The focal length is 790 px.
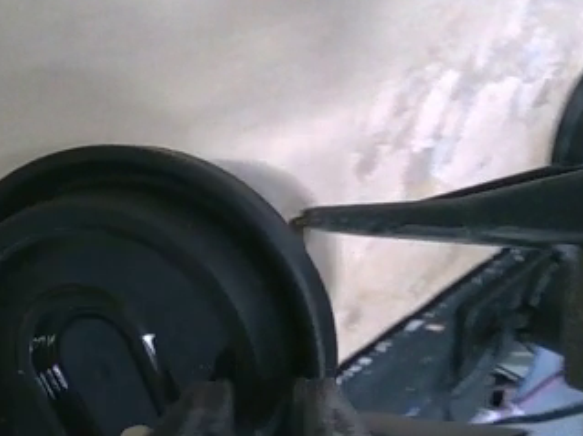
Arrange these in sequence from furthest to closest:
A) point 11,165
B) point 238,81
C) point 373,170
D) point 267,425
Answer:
point 373,170 > point 238,81 > point 11,165 > point 267,425

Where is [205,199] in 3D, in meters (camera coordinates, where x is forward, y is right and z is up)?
(0.172, -0.019, 0.004)

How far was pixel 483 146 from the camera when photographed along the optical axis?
0.420m

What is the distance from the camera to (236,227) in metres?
0.170

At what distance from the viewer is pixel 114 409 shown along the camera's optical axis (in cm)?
17.6

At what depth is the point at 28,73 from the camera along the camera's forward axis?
204 millimetres

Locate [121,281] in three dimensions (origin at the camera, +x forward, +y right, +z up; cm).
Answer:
(16.9, -3.6, -1.4)

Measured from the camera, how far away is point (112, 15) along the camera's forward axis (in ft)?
0.712

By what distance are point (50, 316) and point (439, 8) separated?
0.233 m

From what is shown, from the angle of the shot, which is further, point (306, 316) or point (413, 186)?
point (413, 186)

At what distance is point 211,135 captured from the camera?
0.856 ft

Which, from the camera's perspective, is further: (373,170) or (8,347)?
(373,170)

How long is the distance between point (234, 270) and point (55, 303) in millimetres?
40

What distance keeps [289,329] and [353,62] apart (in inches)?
6.56

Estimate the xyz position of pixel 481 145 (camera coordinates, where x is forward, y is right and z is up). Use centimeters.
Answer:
(42.0, 10.1, 3.8)

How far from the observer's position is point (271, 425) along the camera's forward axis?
0.531ft

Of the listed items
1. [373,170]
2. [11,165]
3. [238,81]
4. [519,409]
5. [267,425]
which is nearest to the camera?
[267,425]

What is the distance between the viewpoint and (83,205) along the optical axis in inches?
6.52

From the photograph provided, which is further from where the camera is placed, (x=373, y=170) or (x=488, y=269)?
(x=488, y=269)

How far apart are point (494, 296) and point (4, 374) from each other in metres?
0.360

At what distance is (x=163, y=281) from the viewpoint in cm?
16.7

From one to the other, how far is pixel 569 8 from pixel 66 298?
367 mm
